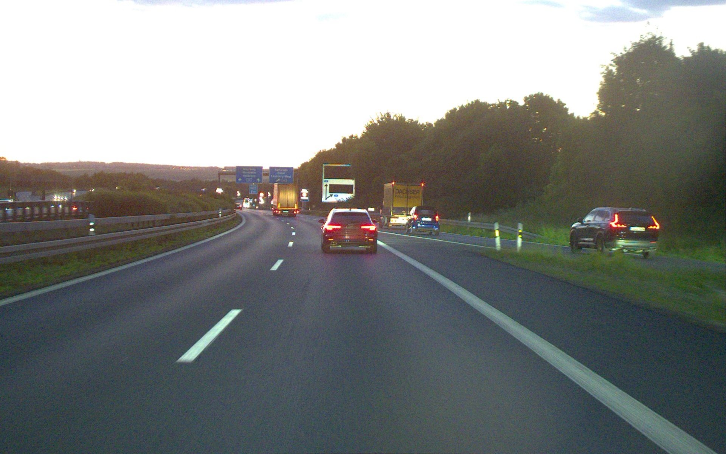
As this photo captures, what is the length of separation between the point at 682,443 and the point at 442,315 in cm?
965

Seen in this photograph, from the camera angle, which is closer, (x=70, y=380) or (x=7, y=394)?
(x=7, y=394)

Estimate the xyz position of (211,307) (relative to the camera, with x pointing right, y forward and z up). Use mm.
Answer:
(-2178, 18944, -1240)

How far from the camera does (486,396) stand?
10302 millimetres

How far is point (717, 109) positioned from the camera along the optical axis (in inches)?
2324

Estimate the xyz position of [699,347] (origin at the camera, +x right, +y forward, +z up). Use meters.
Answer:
(3.64, 13.92, -1.34)

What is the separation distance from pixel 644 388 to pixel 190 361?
4.38m

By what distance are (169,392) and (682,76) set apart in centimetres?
5840

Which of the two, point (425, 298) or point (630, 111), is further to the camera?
point (630, 111)

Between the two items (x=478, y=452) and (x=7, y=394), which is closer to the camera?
(x=478, y=452)

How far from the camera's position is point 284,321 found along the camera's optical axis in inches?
666

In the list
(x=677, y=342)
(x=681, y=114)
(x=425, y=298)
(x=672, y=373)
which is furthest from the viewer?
(x=681, y=114)

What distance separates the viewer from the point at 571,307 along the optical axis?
19.2 m

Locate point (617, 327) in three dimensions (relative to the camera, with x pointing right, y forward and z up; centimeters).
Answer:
(322, 1623, -131)

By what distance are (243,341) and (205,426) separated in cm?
562

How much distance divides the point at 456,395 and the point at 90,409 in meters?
2.88

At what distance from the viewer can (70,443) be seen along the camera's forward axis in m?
8.31

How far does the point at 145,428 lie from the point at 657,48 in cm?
6502

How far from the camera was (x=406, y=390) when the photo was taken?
34.8 ft

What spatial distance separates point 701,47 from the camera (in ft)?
220

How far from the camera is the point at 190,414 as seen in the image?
9.48 metres

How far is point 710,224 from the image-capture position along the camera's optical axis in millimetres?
53800

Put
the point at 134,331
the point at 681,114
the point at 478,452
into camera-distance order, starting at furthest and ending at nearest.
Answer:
1. the point at 681,114
2. the point at 134,331
3. the point at 478,452
